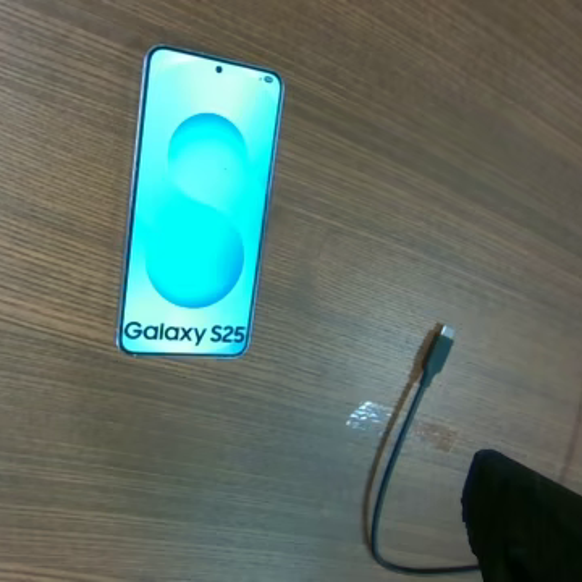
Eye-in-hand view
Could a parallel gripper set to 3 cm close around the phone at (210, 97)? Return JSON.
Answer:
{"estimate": false}
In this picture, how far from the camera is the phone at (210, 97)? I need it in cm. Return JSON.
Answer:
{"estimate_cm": 25.1}
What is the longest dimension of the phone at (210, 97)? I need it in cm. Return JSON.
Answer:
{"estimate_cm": 14.7}
